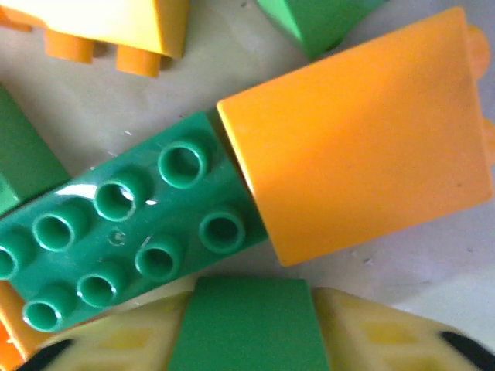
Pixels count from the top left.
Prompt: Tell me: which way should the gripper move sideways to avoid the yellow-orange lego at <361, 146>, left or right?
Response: left

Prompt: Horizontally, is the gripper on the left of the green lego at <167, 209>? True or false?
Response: false

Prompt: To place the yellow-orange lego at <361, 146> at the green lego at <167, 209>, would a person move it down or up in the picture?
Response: down

